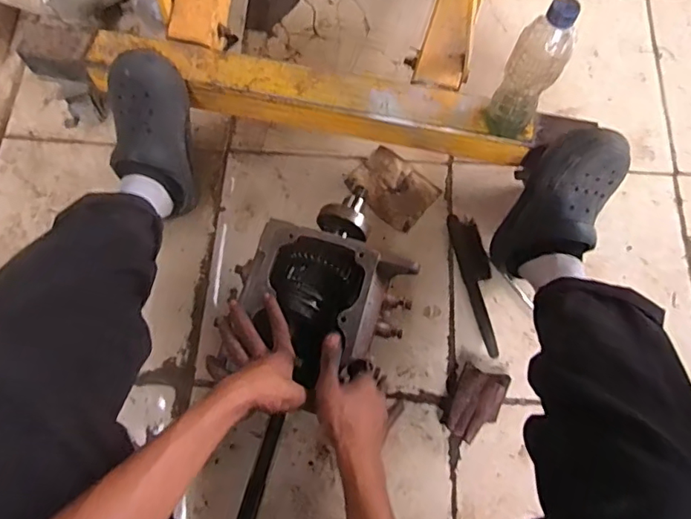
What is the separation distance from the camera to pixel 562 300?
65.5 centimetres

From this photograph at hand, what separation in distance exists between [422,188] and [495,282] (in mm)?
204

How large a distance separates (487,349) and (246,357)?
40.5cm

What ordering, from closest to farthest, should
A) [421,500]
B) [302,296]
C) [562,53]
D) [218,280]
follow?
1. [562,53]
2. [302,296]
3. [421,500]
4. [218,280]

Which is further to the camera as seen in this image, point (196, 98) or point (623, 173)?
point (196, 98)

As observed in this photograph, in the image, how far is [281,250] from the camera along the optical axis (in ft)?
2.307

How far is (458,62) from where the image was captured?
31.17 inches

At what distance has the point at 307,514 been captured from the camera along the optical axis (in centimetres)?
77.3

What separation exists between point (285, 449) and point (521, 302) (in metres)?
0.433

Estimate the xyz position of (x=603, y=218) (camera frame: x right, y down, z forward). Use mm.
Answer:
(450, -73, 914)

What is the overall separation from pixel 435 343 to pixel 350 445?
0.359m

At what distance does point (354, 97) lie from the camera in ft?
2.550

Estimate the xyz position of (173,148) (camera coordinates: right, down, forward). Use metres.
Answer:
(-0.264, -0.171, 0.795)

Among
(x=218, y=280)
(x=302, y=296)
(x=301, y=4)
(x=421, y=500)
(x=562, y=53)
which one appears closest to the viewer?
(x=562, y=53)

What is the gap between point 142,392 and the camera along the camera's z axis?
2.698 feet

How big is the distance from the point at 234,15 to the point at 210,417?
0.823m

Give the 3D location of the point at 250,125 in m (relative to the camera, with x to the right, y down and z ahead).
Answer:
(-0.176, -0.247, 0.951)

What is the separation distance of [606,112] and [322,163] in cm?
53.2

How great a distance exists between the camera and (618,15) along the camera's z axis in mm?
1026

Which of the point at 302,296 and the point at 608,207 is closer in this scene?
the point at 302,296

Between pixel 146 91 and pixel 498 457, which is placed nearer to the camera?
pixel 146 91

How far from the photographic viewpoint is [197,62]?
2.598 ft

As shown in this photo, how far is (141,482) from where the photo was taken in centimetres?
41.5
